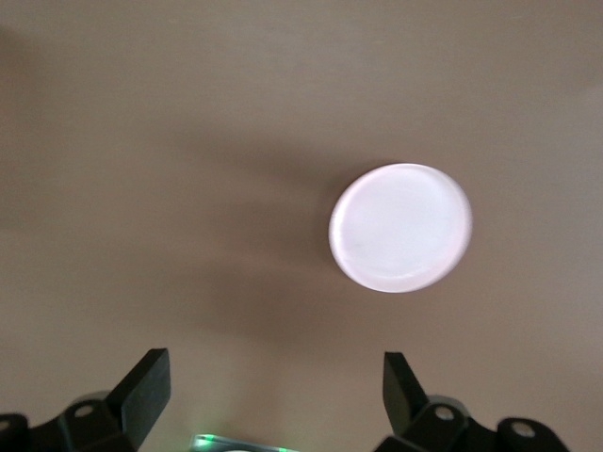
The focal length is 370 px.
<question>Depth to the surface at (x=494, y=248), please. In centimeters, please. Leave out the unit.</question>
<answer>52.0</answer>
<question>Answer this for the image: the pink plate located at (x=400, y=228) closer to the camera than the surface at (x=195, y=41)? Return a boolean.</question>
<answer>false</answer>
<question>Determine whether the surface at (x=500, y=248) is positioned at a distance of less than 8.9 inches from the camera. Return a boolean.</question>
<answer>false</answer>
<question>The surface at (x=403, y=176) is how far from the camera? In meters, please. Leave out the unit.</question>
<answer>0.479</answer>
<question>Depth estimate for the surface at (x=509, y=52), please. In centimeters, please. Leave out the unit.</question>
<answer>43.5</answer>
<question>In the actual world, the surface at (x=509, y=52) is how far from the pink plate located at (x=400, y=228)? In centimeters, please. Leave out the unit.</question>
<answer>25.1</answer>
